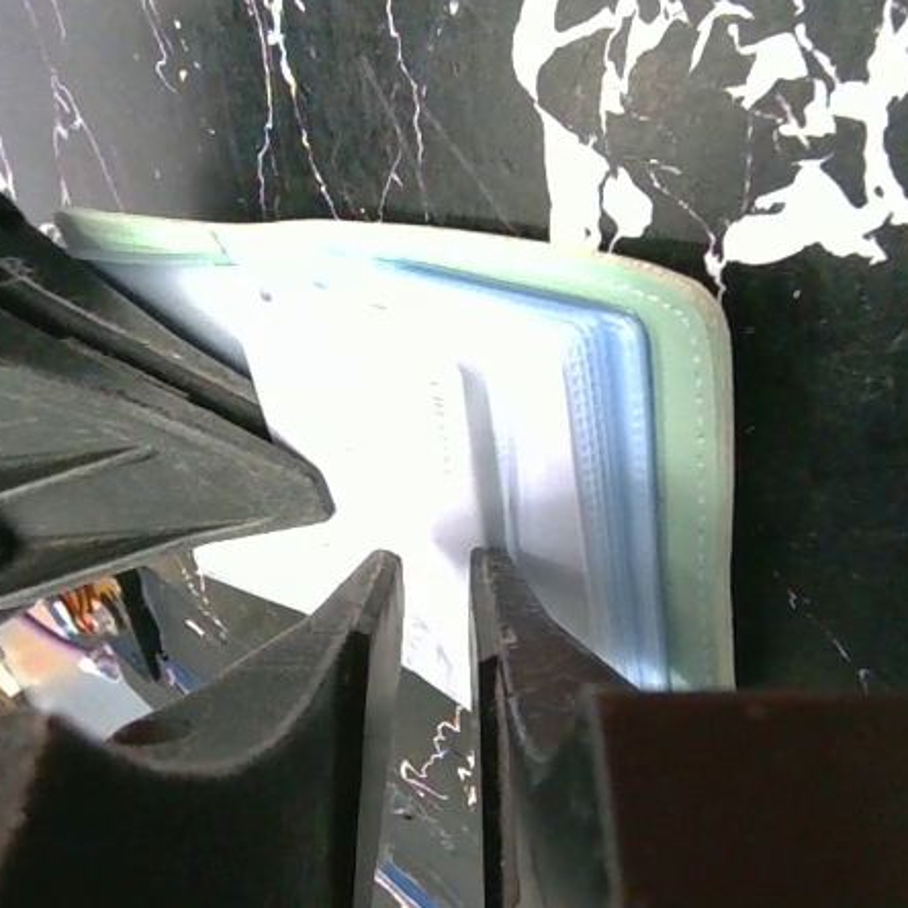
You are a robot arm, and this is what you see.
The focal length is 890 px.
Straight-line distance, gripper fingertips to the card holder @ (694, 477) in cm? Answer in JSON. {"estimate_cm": 5.0}
